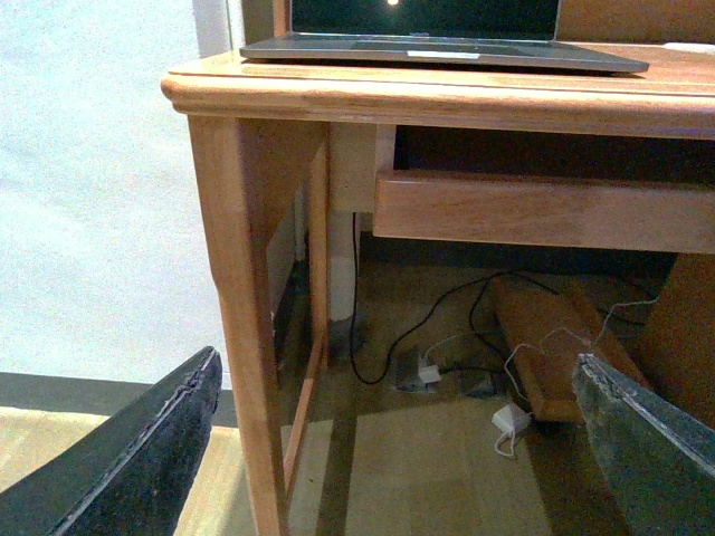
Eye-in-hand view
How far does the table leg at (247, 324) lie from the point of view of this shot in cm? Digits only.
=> 40.7
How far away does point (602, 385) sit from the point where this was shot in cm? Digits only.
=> 9.1
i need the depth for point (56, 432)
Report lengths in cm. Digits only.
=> 89.4
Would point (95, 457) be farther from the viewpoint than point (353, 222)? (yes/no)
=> no
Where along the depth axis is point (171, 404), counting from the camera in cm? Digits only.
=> 7.8
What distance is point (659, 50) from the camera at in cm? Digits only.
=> 55.8
